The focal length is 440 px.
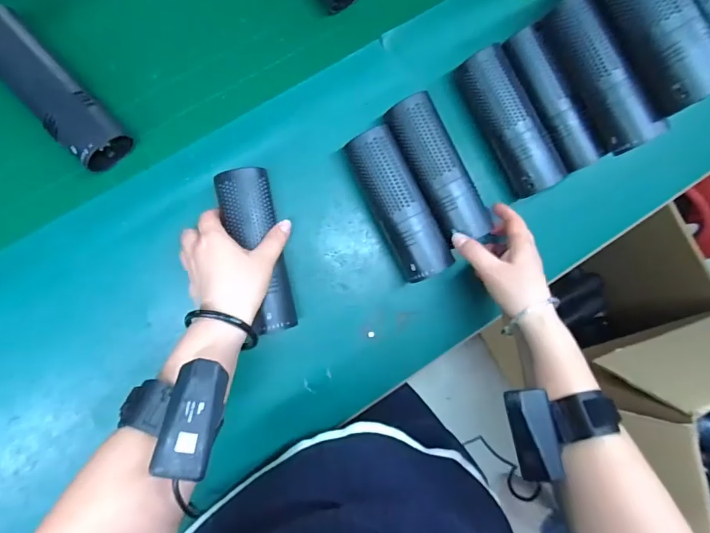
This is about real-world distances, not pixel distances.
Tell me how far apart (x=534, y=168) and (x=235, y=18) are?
37.4 centimetres

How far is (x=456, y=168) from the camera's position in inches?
18.07

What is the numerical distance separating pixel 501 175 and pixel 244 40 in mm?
331

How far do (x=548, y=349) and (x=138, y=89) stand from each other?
485 mm

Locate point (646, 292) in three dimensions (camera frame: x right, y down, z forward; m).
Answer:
(0.739, 0.065, 1.112)

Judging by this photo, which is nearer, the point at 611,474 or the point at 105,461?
the point at 105,461

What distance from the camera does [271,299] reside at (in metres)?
0.431

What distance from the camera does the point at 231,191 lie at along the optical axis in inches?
17.08

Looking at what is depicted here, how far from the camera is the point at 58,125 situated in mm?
417

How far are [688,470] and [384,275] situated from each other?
476mm

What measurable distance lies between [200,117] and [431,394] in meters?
1.081

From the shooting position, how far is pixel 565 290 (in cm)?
130.4

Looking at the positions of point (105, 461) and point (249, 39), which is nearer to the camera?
point (105, 461)

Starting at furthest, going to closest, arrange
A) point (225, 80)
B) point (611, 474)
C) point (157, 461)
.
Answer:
1. point (225, 80)
2. point (611, 474)
3. point (157, 461)

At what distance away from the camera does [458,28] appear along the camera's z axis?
0.524 meters

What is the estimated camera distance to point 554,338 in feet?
1.249

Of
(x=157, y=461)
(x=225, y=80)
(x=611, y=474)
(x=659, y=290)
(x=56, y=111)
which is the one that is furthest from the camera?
(x=659, y=290)

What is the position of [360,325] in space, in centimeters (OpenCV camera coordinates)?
(0.7, 6.7, 49.9)

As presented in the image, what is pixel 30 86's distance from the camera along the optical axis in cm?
41.2

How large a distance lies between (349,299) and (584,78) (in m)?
0.338

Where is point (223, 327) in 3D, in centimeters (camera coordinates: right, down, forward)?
(-10.4, 4.8, 34.7)

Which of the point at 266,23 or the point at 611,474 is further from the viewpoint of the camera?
the point at 266,23

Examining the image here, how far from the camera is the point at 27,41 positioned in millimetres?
418
